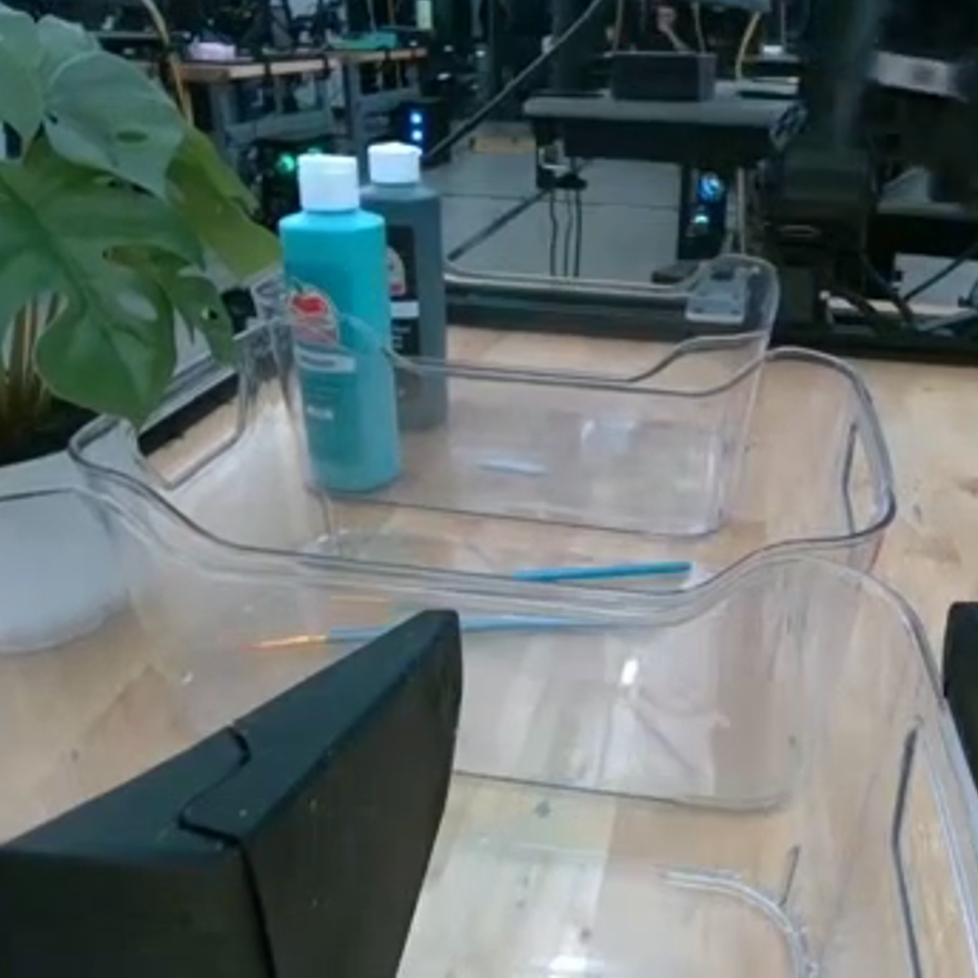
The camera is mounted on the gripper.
In image coordinates, the plant at pixel (12, 263) lies on the following side of the gripper: left.
As the camera sees it, getting the light blue bottle at pixel (335, 249) to the plant at pixel (12, 263) takes a move of 1.5 in left, 1.8 in down and 6.9 in back.
